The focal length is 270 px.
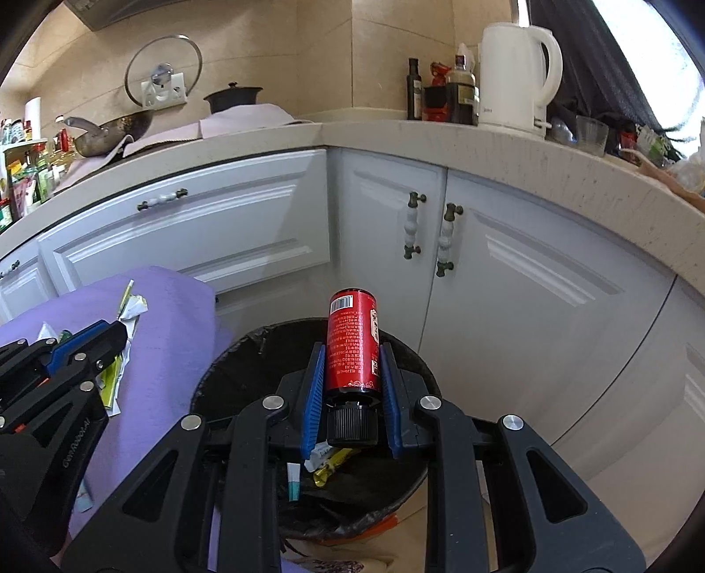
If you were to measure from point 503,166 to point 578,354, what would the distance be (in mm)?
242

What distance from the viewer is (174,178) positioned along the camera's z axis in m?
0.45

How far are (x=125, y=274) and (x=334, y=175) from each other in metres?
0.52

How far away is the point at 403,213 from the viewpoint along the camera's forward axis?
1.557 feet

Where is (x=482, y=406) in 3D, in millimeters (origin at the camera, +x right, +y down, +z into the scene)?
(233, 221, 417)

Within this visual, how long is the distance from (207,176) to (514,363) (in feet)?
2.18

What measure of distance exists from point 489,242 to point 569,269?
4.75 inches

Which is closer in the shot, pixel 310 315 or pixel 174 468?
pixel 174 468

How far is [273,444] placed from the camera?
6.2 cm

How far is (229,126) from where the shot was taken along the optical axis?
1.772 feet

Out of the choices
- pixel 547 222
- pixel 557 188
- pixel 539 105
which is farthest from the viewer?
pixel 539 105

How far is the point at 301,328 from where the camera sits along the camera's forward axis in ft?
1.18

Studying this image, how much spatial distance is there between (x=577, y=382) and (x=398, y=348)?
0.817 ft

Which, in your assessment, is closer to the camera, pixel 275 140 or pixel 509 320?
pixel 509 320

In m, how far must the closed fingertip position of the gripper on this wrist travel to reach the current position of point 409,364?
0.19

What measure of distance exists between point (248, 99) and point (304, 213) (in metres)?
0.46

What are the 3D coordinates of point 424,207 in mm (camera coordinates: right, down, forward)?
(115, -124, 418)

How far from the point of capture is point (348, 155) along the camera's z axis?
1.875ft

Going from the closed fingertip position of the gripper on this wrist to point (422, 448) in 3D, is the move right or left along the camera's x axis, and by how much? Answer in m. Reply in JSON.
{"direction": "right", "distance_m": 0.018}

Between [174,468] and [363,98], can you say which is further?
[363,98]

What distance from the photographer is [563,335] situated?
0.26 meters

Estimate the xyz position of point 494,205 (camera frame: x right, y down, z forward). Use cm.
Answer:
(18.1, -10.1, 30.5)

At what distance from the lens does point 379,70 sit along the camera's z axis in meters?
0.63

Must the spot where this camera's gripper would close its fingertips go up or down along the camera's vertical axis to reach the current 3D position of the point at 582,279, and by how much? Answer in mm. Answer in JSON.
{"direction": "up", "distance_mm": 42}

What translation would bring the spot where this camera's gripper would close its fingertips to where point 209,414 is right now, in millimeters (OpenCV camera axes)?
(-169, 115, 129)

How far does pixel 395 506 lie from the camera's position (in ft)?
0.52

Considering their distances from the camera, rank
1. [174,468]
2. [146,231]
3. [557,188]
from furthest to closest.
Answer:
[146,231], [557,188], [174,468]
